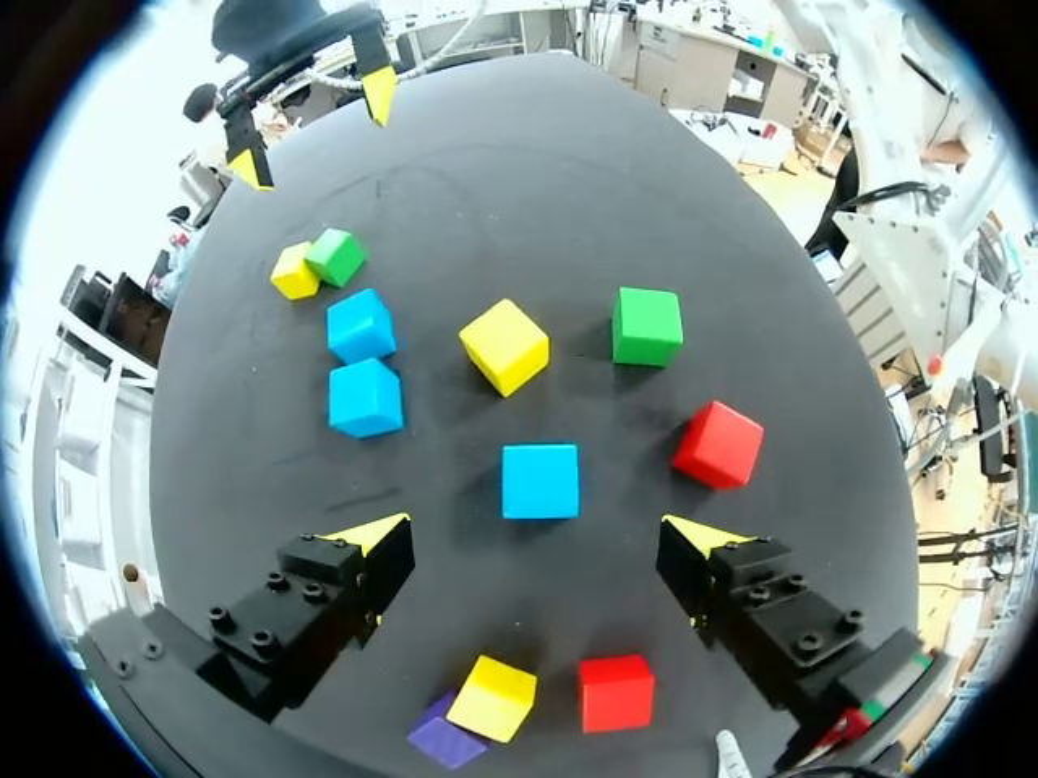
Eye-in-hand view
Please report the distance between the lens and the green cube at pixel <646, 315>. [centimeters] 15.6
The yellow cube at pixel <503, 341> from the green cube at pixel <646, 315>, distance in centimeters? 7.0
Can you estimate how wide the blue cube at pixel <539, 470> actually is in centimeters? 3.0
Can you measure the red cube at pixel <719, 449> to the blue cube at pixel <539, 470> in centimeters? 7.9
